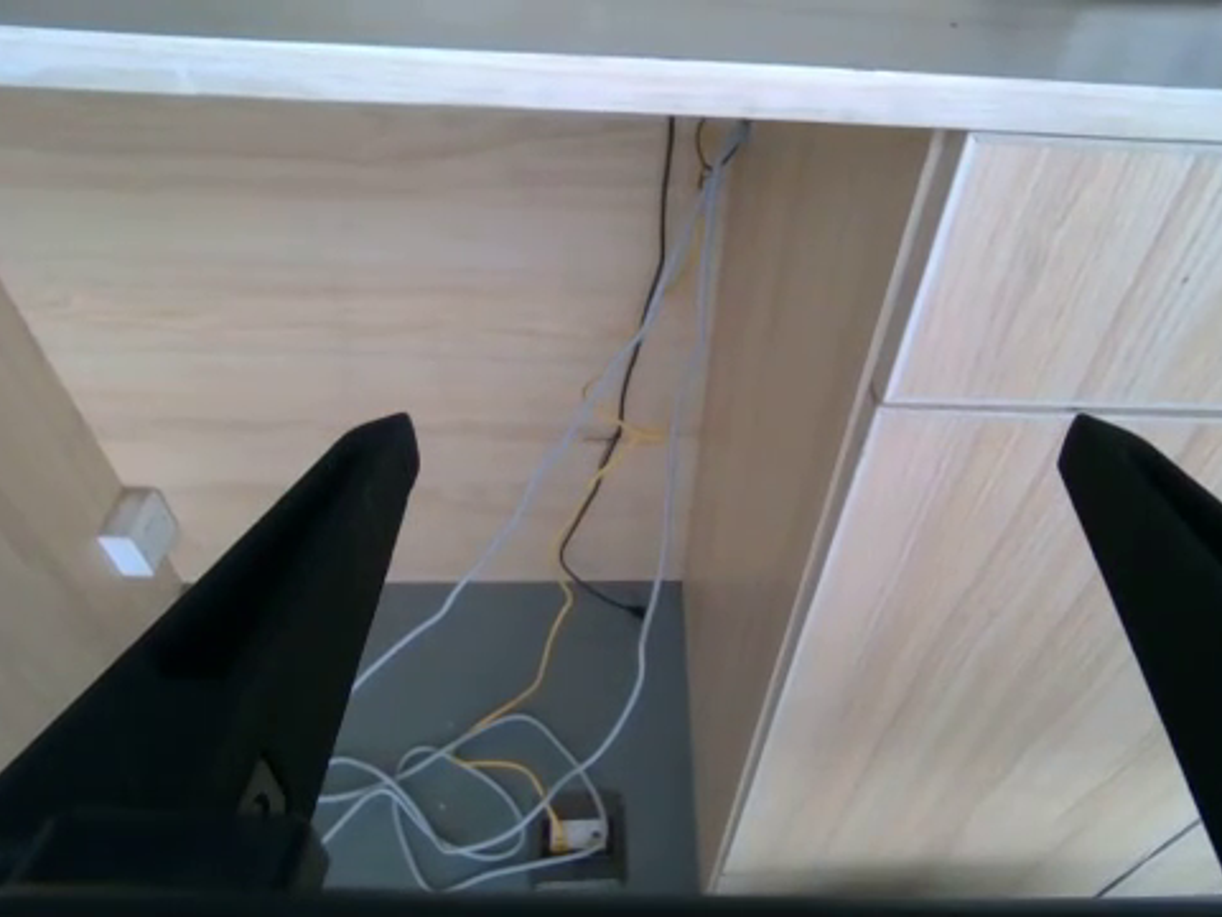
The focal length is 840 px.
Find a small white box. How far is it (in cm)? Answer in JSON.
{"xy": [138, 533], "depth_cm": 108.5}
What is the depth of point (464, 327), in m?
0.95
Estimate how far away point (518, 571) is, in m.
1.28
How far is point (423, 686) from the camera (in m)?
1.18
